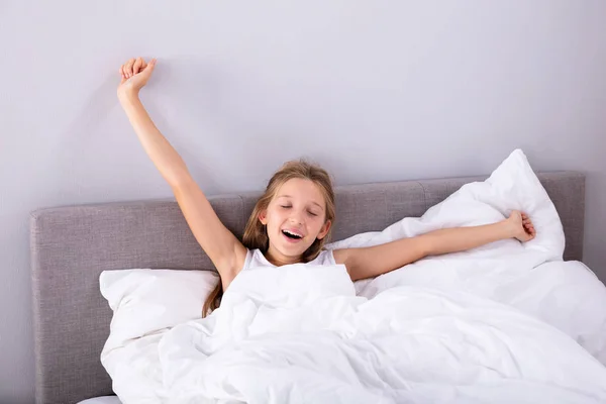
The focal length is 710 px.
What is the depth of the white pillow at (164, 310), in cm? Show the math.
Endpoints: (98, 279), (217, 279)
Physical span ≈ 30.4 cm
Span in pixels = 217 − 98 = 119 px
Depth = focal length × physical span ÷ span in pixels = 710 × 30.4 ÷ 119 = 181.4 cm
